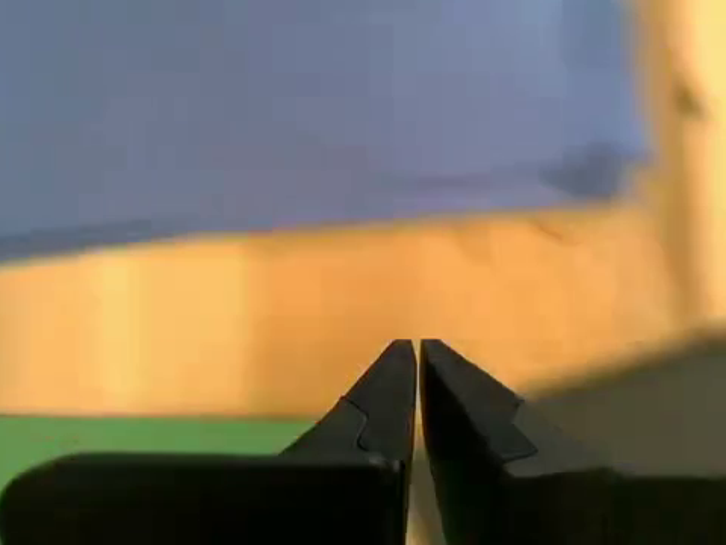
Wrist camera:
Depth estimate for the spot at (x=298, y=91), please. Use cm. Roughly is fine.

Approximately 14 cm.

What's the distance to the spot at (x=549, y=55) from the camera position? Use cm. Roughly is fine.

Approximately 14 cm.

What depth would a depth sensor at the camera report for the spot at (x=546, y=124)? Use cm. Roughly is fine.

Approximately 13 cm.

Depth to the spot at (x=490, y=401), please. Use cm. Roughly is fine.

Approximately 7 cm.

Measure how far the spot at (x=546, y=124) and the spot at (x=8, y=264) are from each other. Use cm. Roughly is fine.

Approximately 16 cm.

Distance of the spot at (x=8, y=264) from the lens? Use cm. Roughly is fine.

Approximately 15 cm.

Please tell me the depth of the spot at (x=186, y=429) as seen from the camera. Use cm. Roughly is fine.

Approximately 14 cm.

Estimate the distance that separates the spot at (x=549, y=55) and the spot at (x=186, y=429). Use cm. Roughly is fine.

Approximately 15 cm.

